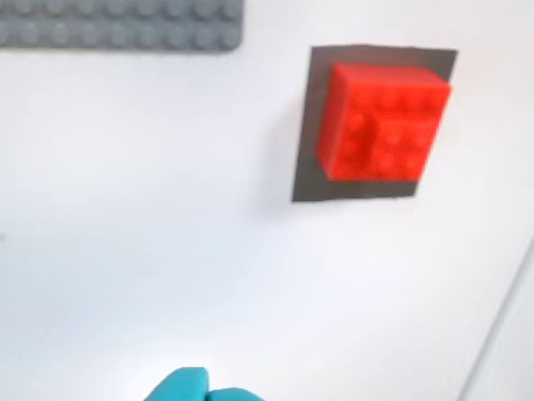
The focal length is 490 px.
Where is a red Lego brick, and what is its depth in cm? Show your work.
Pixel: (384, 109)
Edge pixels: (323, 120), (438, 126)
Apparent size = sqrt((438 - 323)^2 + (126 - 120)^2) = 115 px
Real size: about 3.4 cm
Depth = focal length * real size / apparent size = 490 * 3.4 / 115 = 14.5 cm
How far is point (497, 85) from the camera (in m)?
0.168
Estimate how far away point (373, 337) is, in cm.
23.2
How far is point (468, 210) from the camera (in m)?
0.197
